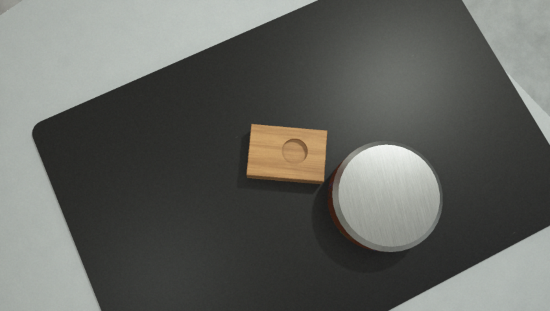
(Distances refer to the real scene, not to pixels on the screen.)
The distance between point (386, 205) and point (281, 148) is 93 mm.
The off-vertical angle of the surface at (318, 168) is 90 degrees.
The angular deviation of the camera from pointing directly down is 11 degrees.
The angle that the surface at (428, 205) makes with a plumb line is 90 degrees.
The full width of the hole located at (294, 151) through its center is 21 mm.
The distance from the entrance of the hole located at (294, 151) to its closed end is 5 mm.
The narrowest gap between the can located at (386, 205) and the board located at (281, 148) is 6 mm.
